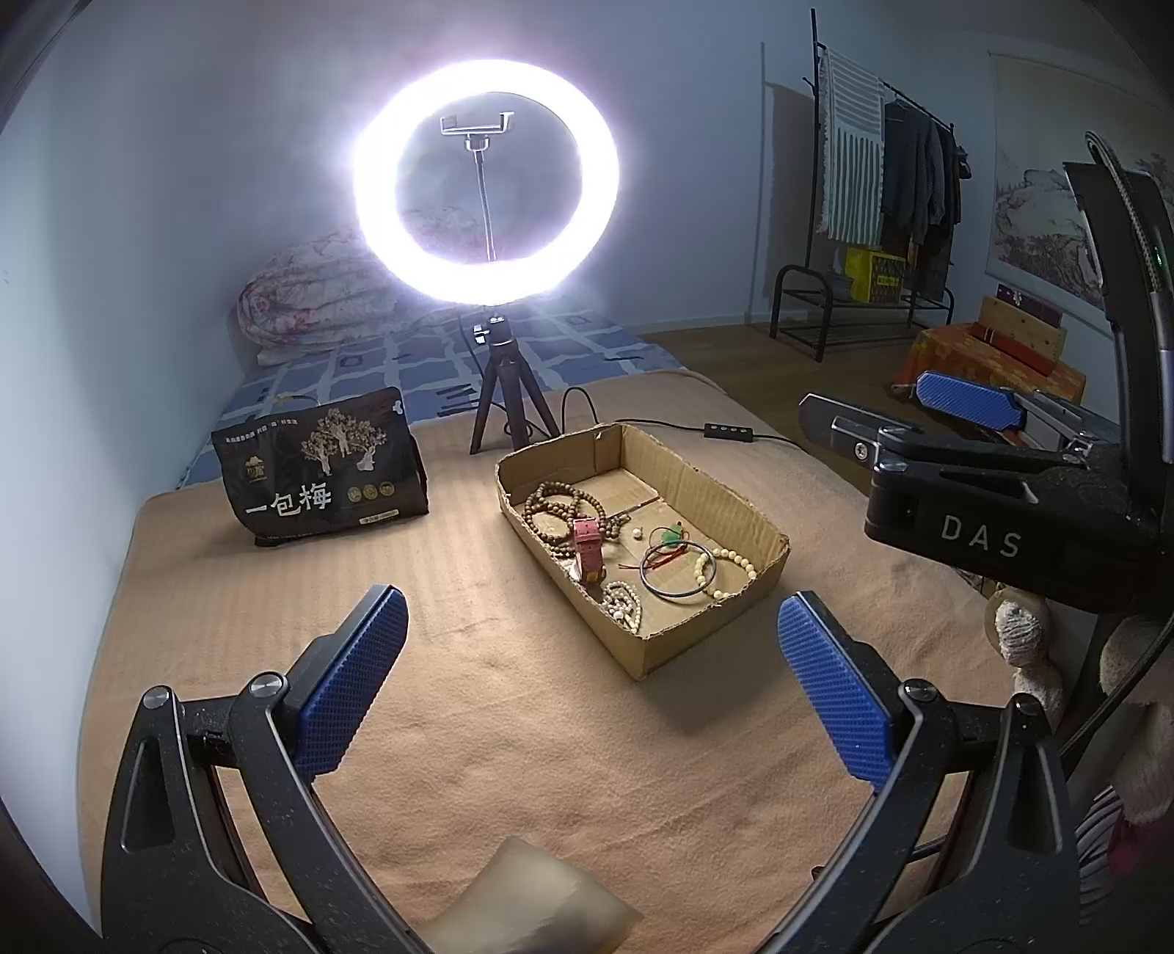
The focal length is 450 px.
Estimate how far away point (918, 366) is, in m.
1.376
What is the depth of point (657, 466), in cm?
49.6
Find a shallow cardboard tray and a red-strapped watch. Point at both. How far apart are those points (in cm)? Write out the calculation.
Shallow cardboard tray: at (734, 507), depth ≈ 41.4 cm
Red-strapped watch: at (589, 549), depth ≈ 37.2 cm
Gap across the image ≈ 14.1 cm
Depth gap = 41.4 - 37.2 = 4.2 cm
Straight-line distance = sqrt(gap across the image^2 + depth gap^2) = sqrt(14.1^2 + 4.2^2) = 14.7 cm
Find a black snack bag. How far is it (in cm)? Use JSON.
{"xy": [323, 470], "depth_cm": 43.2}
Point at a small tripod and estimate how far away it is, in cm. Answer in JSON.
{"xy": [499, 355], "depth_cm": 48.5}
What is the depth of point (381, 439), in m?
0.443
